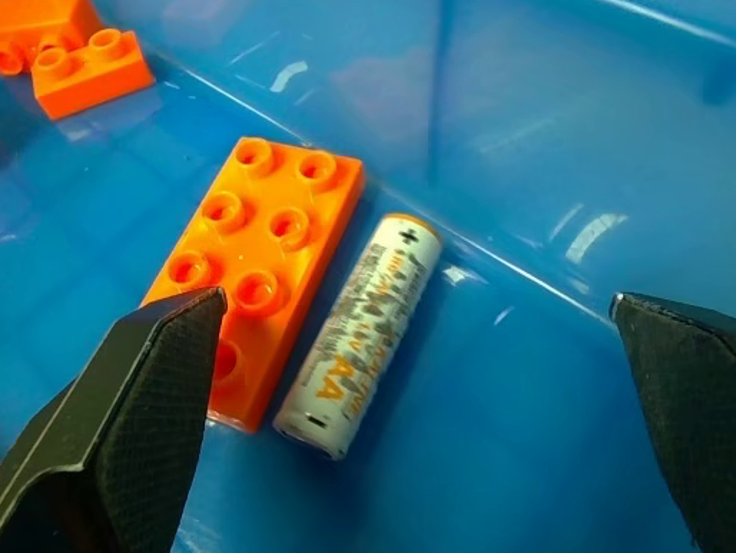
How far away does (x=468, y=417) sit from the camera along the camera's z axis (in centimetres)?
10.7

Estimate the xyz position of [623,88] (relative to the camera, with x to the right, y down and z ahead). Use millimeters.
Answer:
(36, -27, 82)

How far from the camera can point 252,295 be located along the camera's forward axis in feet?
0.371

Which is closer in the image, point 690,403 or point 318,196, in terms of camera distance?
point 690,403

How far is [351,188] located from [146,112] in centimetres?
7.1

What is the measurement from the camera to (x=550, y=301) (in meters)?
0.118

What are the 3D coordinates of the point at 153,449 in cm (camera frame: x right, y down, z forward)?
(-2.5, 2.1, 6.6)

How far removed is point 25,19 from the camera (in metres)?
0.159

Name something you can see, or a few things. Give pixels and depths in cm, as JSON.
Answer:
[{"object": "orange block", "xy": [258, 278], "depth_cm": 11.2}]

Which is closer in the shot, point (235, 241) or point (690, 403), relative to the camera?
point (690, 403)

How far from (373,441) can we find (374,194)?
0.057 metres

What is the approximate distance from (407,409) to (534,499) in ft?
0.087

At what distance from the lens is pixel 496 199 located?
114 millimetres

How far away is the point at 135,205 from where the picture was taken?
0.137m

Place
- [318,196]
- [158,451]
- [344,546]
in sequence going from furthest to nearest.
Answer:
[318,196] > [344,546] > [158,451]

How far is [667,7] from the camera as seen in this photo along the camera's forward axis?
0.239ft

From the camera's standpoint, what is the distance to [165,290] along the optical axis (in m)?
0.112

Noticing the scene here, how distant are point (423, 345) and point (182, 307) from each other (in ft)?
0.170
